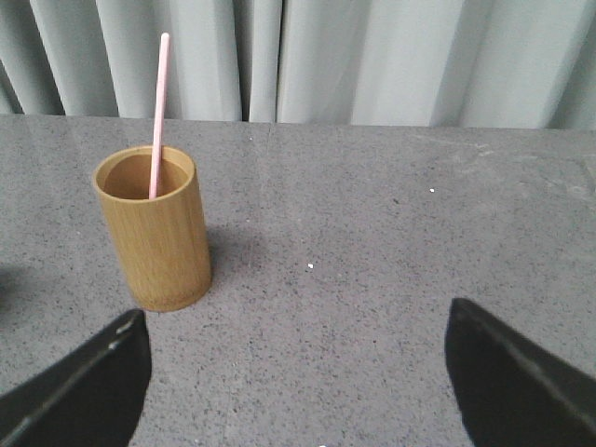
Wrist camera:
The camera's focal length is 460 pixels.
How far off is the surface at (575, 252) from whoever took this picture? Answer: 49.3 cm
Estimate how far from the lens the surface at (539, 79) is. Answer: 66.7 cm
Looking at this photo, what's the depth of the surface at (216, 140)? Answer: 65.8 cm
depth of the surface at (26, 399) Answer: 7.4 cm
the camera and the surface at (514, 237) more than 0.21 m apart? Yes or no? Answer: yes
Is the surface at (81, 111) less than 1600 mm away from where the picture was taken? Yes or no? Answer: yes
